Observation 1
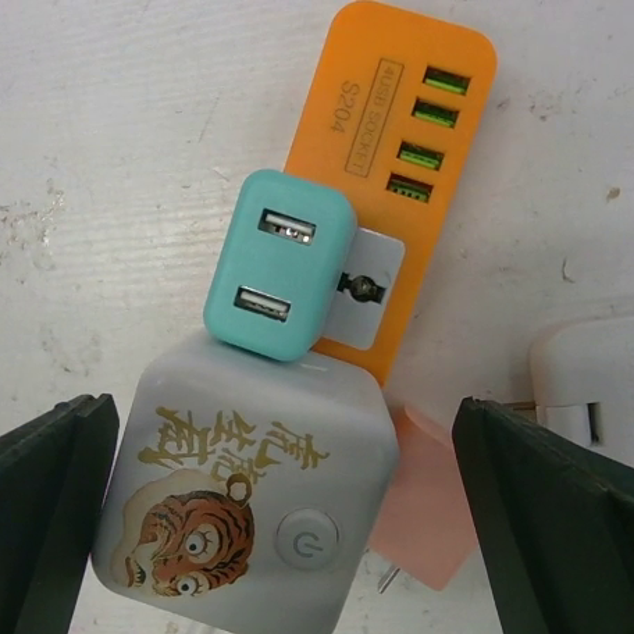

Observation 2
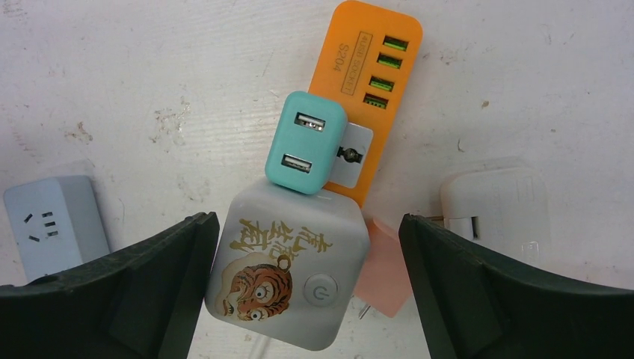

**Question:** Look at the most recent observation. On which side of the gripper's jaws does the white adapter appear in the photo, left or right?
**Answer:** Right

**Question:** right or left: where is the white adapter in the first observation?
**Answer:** Right

